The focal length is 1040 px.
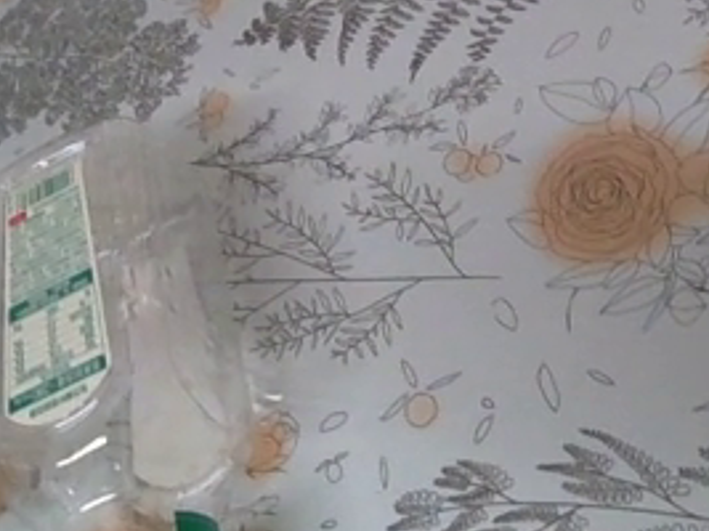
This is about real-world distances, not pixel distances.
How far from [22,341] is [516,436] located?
128mm

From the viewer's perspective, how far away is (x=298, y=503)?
0.937 ft

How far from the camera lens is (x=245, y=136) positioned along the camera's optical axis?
36.0 centimetres

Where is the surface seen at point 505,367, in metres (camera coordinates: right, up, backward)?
(0.040, -0.026, -0.276)

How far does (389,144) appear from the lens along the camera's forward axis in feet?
1.079

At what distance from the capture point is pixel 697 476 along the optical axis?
0.795ft

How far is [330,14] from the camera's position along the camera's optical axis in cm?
37.0

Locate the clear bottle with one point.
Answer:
(99, 386)

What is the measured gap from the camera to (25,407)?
0.864ft

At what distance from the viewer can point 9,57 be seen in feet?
1.468

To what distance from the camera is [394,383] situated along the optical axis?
0.289m

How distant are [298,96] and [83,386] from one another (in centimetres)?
13.9

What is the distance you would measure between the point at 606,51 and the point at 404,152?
2.74 inches

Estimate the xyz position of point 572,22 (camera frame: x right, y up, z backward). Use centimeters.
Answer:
(6.9, 7.6, -31.9)

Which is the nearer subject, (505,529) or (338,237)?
(505,529)

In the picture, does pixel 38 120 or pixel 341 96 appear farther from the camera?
pixel 38 120

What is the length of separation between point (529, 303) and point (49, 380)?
0.410 feet

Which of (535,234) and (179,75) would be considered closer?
(535,234)
